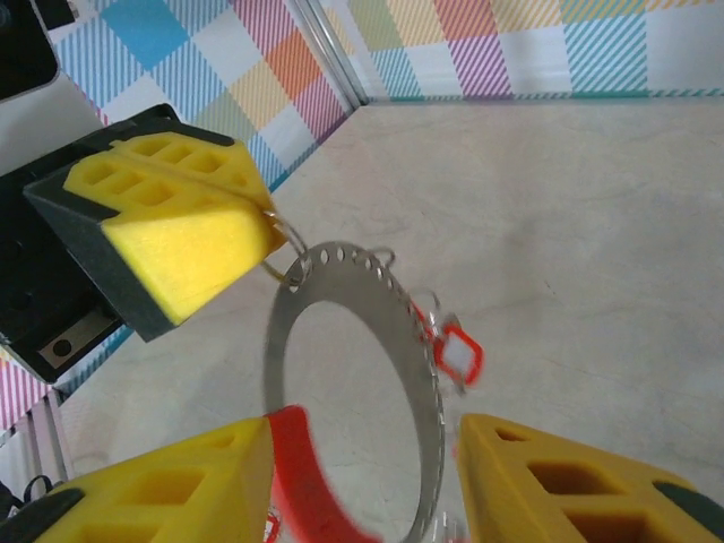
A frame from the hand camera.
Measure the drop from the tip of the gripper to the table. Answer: around 9.6 inches
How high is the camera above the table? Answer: around 12.8 inches
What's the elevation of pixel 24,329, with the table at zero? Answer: around 10.8 inches
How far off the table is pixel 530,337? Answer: around 0.0 inches
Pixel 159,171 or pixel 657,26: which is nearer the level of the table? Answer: pixel 657,26
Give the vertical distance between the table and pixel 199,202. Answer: around 11.2 inches
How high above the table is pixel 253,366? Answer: around 0.0 inches
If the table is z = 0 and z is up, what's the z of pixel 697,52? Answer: around 1.2 inches
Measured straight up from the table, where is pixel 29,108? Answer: around 12.5 inches
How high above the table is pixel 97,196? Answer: around 11.7 inches
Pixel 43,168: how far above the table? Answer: around 12.0 inches
